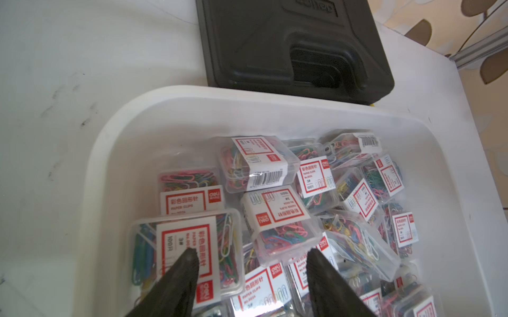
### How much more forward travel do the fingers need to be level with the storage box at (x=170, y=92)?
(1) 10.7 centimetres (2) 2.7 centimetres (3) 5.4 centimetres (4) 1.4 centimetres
3

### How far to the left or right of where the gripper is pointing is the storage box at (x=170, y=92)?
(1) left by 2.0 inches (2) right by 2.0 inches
1

